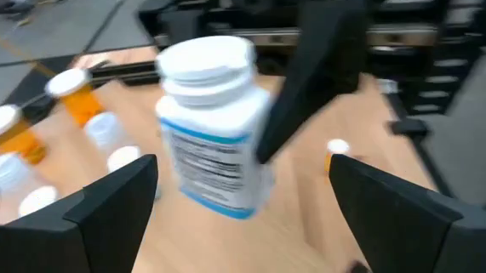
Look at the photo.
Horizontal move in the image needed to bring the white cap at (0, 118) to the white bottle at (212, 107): right.
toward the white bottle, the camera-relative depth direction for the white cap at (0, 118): closer
